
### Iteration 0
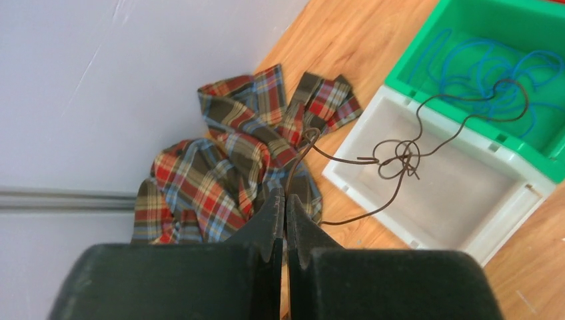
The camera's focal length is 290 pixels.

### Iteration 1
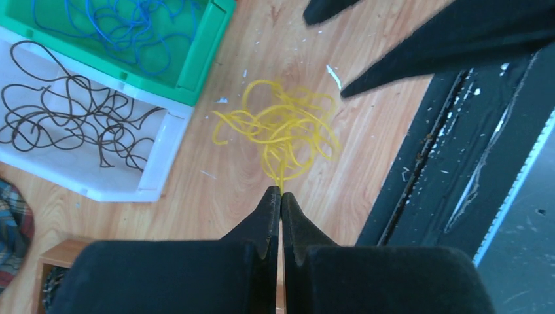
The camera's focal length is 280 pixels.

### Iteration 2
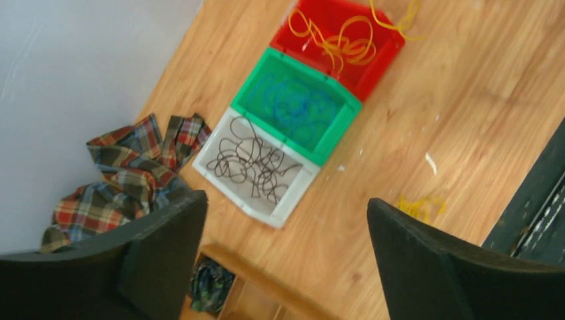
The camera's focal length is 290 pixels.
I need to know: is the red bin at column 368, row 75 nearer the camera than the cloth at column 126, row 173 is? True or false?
True
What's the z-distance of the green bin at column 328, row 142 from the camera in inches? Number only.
17.9
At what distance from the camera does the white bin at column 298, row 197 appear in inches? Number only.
18.4
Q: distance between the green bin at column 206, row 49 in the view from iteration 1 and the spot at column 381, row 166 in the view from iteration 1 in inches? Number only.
9.7
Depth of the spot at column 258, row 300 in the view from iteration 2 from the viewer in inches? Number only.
19.3
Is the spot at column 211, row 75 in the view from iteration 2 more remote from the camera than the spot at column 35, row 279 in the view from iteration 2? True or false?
True
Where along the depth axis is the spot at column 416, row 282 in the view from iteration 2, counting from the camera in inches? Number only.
3.6
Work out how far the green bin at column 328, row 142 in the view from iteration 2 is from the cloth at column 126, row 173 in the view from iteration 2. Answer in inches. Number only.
16.3
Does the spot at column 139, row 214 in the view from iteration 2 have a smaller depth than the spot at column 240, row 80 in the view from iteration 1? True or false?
False
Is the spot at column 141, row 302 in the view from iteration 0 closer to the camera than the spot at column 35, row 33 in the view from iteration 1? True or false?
True
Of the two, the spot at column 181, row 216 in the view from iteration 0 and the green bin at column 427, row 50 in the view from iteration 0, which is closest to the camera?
green bin at column 427, row 50 in the view from iteration 0
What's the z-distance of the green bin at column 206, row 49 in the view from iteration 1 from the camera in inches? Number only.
11.6
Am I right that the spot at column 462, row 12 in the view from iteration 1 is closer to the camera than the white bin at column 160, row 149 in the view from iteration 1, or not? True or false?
True
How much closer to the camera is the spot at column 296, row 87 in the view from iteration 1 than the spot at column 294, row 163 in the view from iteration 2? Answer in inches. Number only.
6.3
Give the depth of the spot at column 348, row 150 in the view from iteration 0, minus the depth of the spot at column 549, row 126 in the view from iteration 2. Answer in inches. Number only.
-2.4
